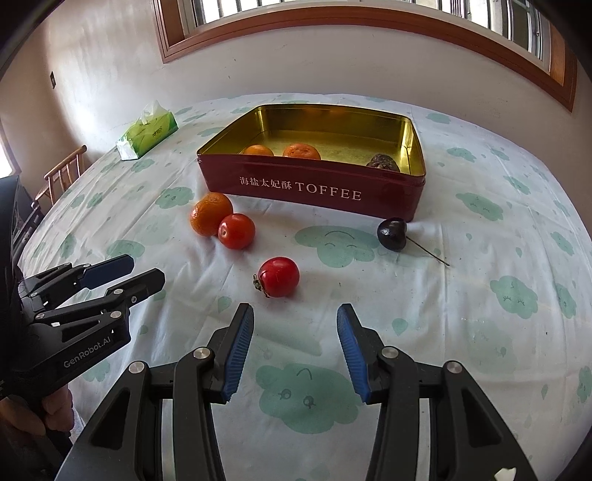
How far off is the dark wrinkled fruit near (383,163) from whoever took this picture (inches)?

8.0 in.

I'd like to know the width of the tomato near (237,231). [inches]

1.2 in.

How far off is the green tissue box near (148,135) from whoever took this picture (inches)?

14.7 in.

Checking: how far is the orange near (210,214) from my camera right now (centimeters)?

18.5 cm.

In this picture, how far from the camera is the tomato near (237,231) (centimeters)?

17.7 cm.

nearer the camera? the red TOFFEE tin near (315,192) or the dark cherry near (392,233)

The dark cherry.

